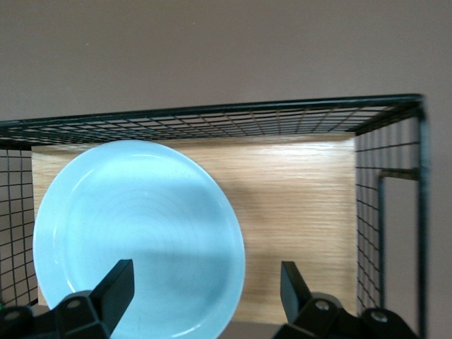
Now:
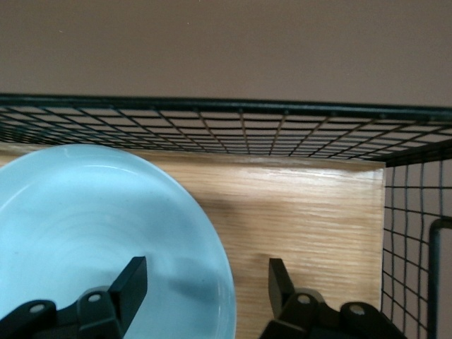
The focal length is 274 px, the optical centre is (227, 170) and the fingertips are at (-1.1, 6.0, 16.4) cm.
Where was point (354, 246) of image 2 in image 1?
[334, 200]
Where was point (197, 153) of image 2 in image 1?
[207, 139]
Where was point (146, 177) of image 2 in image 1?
[172, 161]
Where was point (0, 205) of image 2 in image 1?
[69, 191]
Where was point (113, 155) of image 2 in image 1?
[145, 146]
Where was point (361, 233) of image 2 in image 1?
[338, 189]
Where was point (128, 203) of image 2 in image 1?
[160, 180]
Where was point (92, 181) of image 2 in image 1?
[132, 167]
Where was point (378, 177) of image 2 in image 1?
[350, 144]
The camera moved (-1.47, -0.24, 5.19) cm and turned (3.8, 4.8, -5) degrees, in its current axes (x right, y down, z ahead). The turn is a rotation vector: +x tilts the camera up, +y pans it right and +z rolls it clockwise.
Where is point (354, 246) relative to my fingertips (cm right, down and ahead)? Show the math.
Same point in image 1: (334, 200)
Lens distortion: small
With the camera's turn undone = (334, 200) rotated by (-3.8, -4.8, 5) degrees = (306, 226)
Parallax in x = 306 - 354 = -48 px
Pixels from centre = 306 - 227 = 79 px
Depth = (focal length · move right - pixels from centre · move ahead) / parallax = (274 · (-1.47) - 79 · 5.19) / (-48) = (-402.78 - 410.01) / (-48) = -812.79 / (-48) = 16.9 cm
Right of the camera = (x - centre x) · depth / focal length = (354 - 227) · 16.9 / 274 = 7.8 cm
Down from the camera = (y - centre y) · depth / focal length = (246 - 170) · 16.9 / 274 = 4.7 cm
From the fingertips = (right, down, depth) - fingertips = (7.8, 4.7, 16.9) - (-1.1, 6.0, 16.4) = (8.9, -1.3, 0.5) cm
Would closing now pinch that exact spot? no
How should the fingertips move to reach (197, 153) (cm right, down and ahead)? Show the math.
Same point in image 1: (207, 139)
Lens distortion: small
With the camera's turn undone = (207, 139) rotated by (-3.8, -4.8, 5) degrees = (186, 154)
Parallax in x = 186 - 197 = -11 px
Pixels from centre = 186 - 227 = -41 px
Depth = (focal length · move right - pixels from centre · move ahead) / parallax = (274 · (-1.47) - (-41) · 5.19) / (-11) = (-402.78 - (-212.79)) / (-11) = -189.99 / (-11) = 17.3 cm
Right of the camera = (x - centre x) · depth / focal length = (197 - 227) · 17.3 / 274 = -1.9 cm
Down from the camera = (y - centre y) · depth / focal length = (153 - 170) · 17.3 / 274 = -1.1 cm
From the fingertips = (right, down, depth) - fingertips = (-1.9, -1.1, 17.3) - (-1.1, 6.0, 16.4) = (-0.8, -7.1, 0.9) cm
Would closing now pinch that exact spot? no
